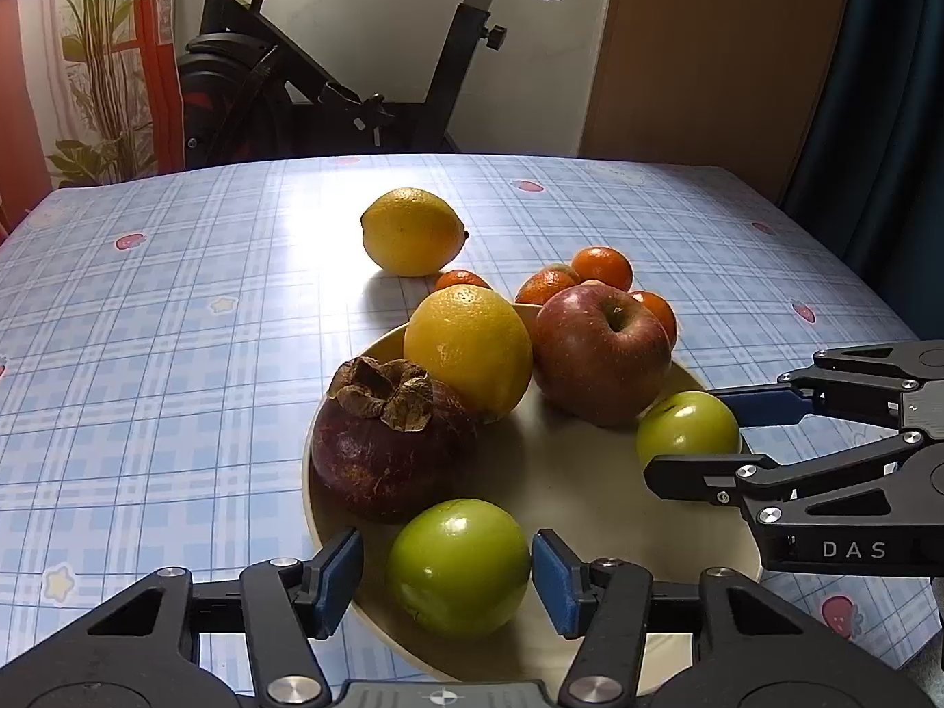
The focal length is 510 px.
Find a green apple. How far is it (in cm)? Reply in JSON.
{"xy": [460, 560], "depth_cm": 13.4}
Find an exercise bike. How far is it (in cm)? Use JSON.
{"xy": [236, 72], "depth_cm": 87.2}
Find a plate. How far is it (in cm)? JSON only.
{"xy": [563, 474], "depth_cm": 21.8}
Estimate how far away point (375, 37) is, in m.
1.03
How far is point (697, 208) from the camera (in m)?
0.45
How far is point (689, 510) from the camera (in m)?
0.20
